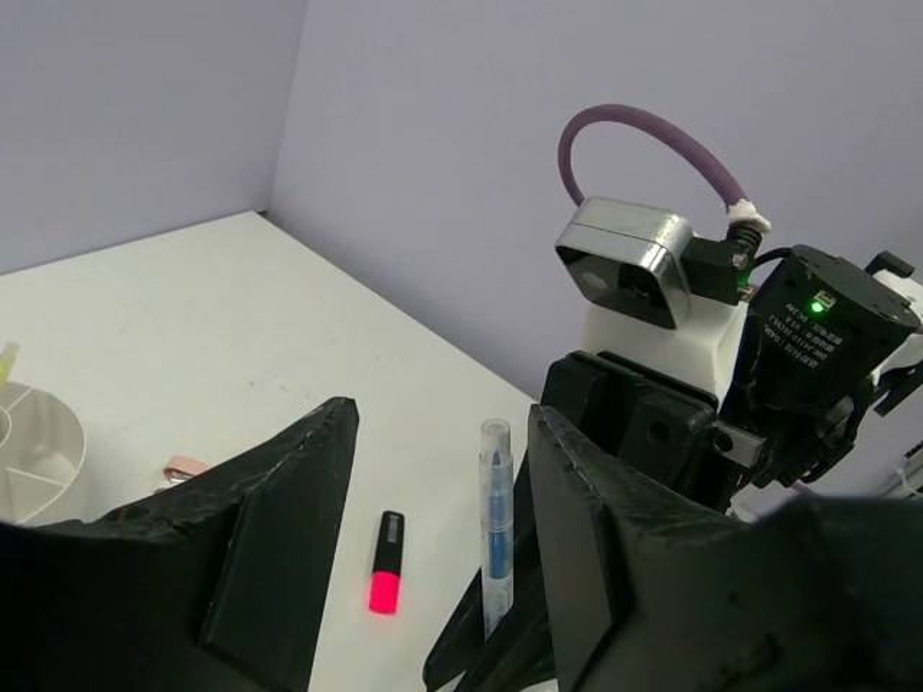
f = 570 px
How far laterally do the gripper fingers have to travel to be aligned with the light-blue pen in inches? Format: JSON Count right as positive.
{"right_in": 0.6}
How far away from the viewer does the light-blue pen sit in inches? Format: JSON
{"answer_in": 6.3}
